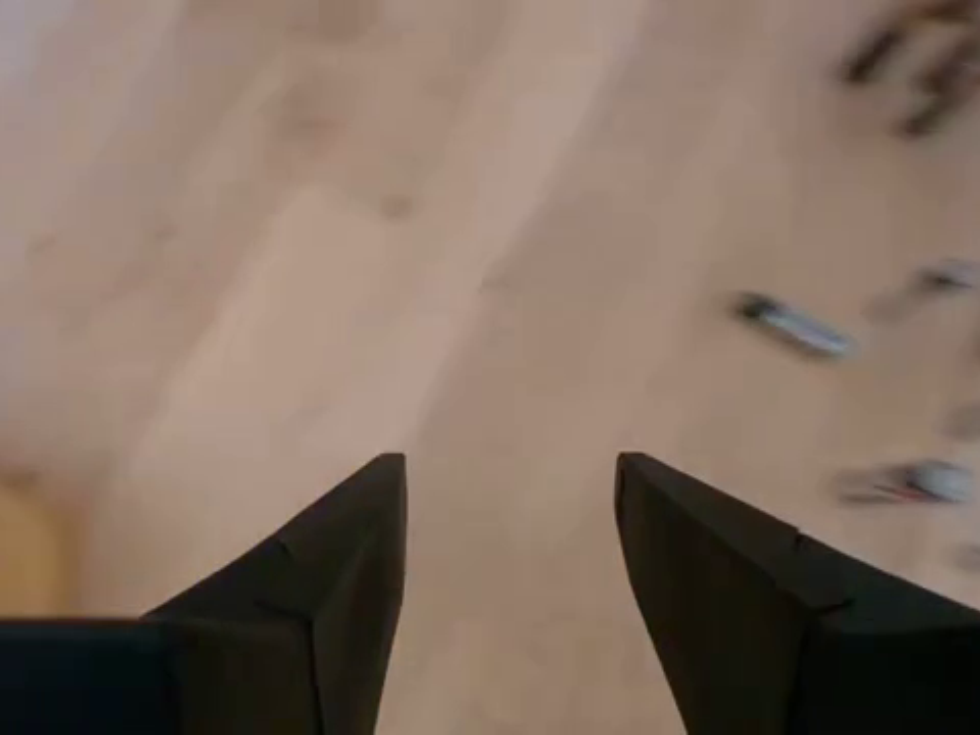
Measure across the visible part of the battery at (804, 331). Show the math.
Real size: about 4.9 cm
Endpoints: (741, 300), (849, 354)
Apparent size = sqrt((849 - 741)^2 + (354 - 300)^2) = 121 px
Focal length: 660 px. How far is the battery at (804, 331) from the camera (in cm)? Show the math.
Depth = focal length * real size / apparent size = 660 * 4.9 / 121 = 26.7 cm
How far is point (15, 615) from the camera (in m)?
0.229
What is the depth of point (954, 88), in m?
0.288
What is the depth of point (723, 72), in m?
0.295
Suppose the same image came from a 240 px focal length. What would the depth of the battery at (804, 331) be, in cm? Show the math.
Depth = focal length * real size / apparent size = 240 * 4.9 / 121 = 9.7 cm
